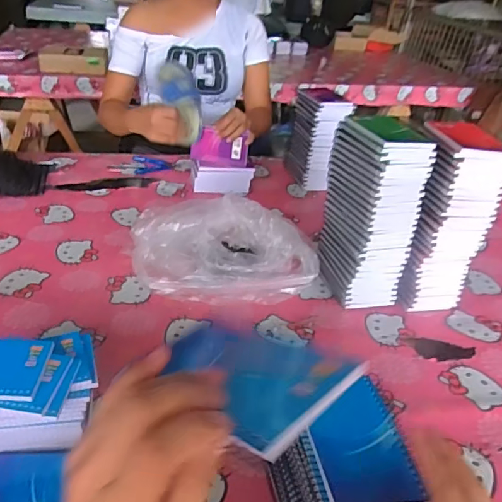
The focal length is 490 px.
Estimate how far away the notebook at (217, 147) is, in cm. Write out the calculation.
Opposite edges: (190, 148), (248, 148)
Physical size: about 13.4 cm
Apparent size = 248 - 190 = 58 px
Depth = focal length * physical size / apparent size = 490 * 13.4 / 58 = 113.2 cm
